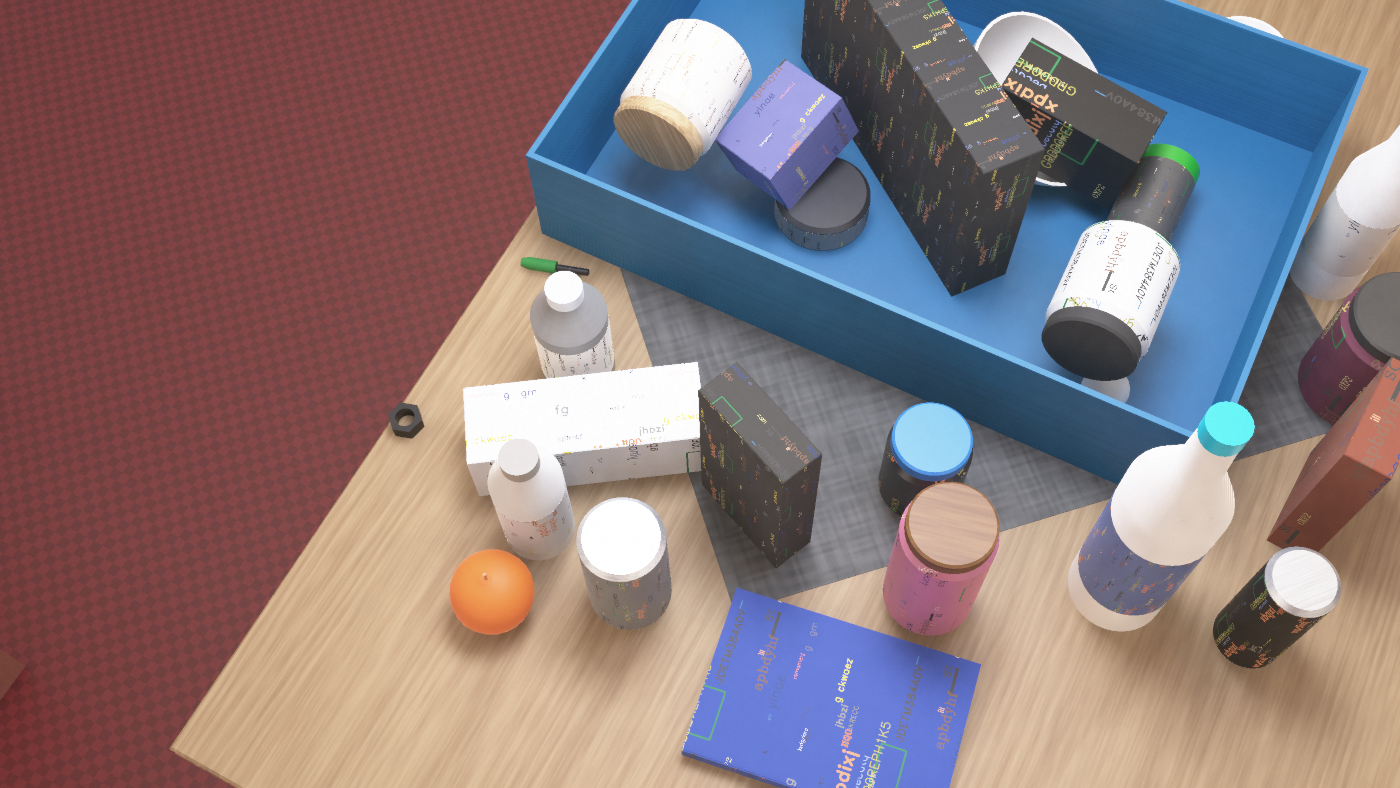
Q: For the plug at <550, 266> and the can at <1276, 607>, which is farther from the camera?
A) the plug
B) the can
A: A
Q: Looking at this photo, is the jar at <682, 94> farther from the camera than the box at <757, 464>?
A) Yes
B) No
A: A
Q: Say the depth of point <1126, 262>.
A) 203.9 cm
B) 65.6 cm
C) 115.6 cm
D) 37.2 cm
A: C
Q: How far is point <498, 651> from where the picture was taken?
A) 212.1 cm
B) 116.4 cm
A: B
